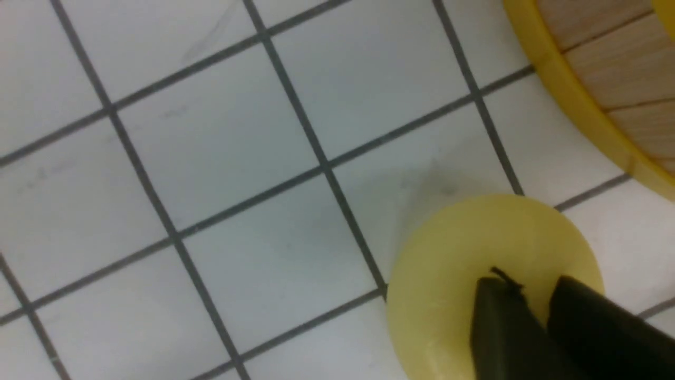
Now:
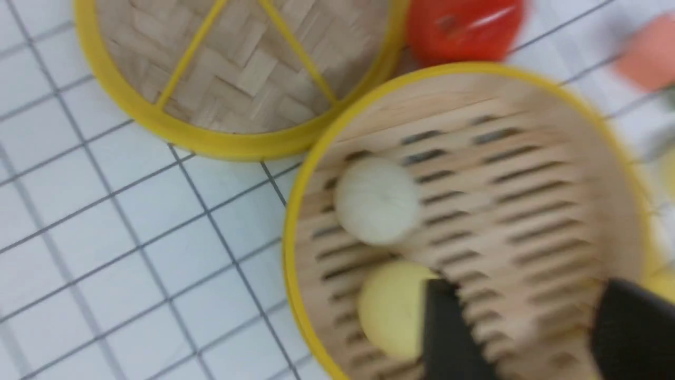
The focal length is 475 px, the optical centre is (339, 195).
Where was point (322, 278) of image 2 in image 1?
out of view
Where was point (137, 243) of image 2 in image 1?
out of view
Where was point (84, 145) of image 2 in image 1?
out of view
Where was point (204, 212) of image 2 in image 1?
out of view
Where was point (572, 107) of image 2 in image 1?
out of view
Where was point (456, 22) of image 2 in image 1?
out of view
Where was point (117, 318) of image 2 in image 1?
out of view
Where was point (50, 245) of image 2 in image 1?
out of view
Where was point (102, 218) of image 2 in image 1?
out of view
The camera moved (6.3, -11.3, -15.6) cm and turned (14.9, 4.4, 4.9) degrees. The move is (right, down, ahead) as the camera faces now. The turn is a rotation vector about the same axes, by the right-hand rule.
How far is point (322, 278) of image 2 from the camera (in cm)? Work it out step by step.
Match in image 1: out of view, so can't triangulate
Depth by eye: about 29.1 cm
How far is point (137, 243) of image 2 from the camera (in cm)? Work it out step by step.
Match in image 1: out of view, so can't triangulate
Depth by eye: about 30.4 cm
